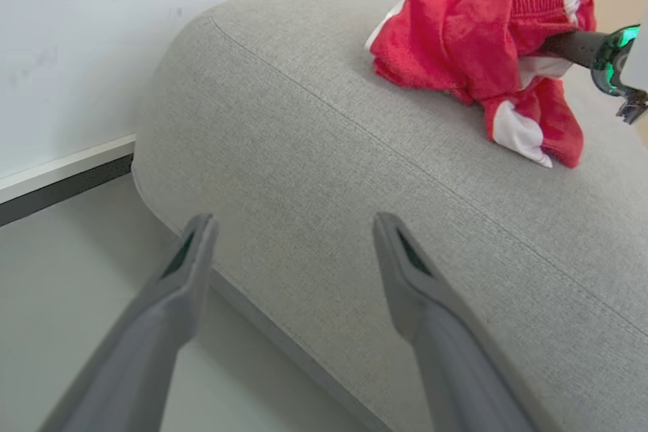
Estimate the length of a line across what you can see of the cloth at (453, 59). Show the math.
Physical span ≈ 14.5 cm
Endpoints: (371, 51), (565, 72)
Span in the image = √((565 - 371)² + (72 - 51)²) = 195 px
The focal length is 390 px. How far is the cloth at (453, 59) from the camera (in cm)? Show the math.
Distance from the camera = focal length · physical span / span in the image = 390 · 14.5 / 195 = 29.0 cm
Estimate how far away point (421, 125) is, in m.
0.305
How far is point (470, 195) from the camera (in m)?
0.281
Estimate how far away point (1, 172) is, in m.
0.434
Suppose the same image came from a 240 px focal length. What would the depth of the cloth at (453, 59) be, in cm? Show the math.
Distance from the camera = focal length · physical span / span in the image = 240 · 14.5 / 195 = 17.8 cm
